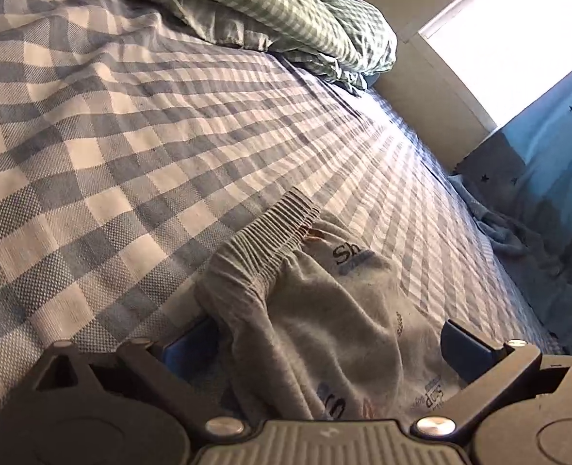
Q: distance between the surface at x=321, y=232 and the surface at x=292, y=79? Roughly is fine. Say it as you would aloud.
forty-one centimetres
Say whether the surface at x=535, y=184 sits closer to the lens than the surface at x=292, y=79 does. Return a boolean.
false
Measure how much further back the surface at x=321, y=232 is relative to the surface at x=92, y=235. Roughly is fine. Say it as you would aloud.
seven centimetres
